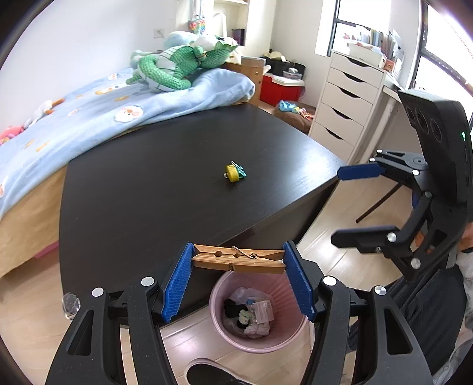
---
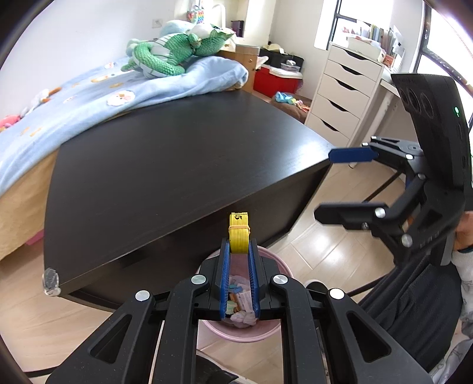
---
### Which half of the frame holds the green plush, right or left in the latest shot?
left

